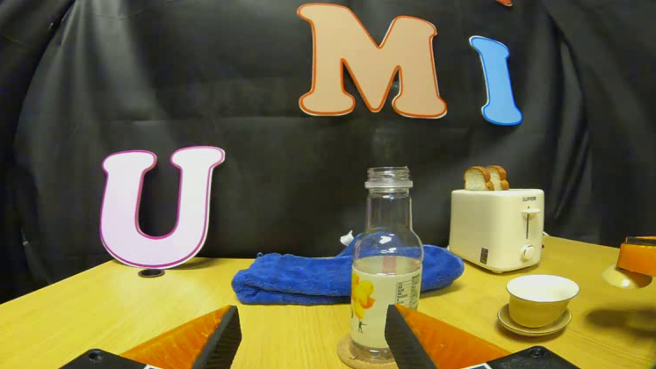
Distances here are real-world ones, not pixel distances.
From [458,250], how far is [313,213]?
0.32 metres

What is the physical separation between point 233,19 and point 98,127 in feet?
1.46

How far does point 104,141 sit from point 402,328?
0.71 m

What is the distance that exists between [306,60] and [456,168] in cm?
44.9

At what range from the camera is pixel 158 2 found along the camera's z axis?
1.677ft

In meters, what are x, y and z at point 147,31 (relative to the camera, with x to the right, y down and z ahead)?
(-0.458, -0.455, 0.512)

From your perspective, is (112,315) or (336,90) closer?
(112,315)

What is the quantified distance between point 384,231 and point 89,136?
2.303 ft

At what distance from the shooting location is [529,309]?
0.19 m

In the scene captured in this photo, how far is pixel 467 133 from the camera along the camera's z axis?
62.0 centimetres

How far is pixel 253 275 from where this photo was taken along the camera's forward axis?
0.35 metres

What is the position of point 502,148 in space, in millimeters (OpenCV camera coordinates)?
(454, -107, 622)

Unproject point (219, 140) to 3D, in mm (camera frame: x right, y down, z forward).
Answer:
(-228, -107, 553)

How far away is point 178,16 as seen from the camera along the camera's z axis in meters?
0.52

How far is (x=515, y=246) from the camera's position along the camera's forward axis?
37.7 centimetres

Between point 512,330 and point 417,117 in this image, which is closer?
point 512,330

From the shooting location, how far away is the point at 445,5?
61.7 centimetres

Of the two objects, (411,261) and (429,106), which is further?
(429,106)

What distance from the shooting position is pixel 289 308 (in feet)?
1.06

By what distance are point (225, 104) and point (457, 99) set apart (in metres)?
0.55

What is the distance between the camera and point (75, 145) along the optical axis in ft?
1.57

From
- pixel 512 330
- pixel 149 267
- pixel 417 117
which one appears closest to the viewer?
pixel 512 330

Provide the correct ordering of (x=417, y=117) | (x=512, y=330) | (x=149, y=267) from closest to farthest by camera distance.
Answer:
(x=512, y=330) < (x=149, y=267) < (x=417, y=117)
